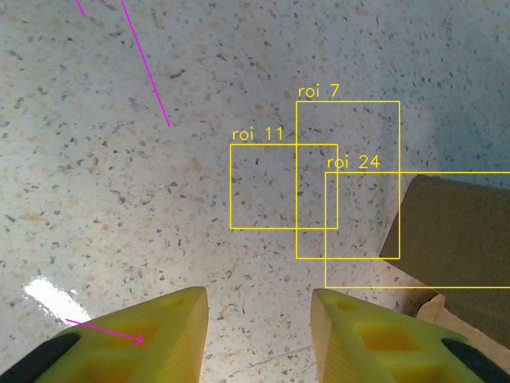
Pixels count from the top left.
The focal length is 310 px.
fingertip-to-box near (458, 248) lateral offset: 8.7 cm right
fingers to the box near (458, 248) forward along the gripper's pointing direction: 4.2 cm
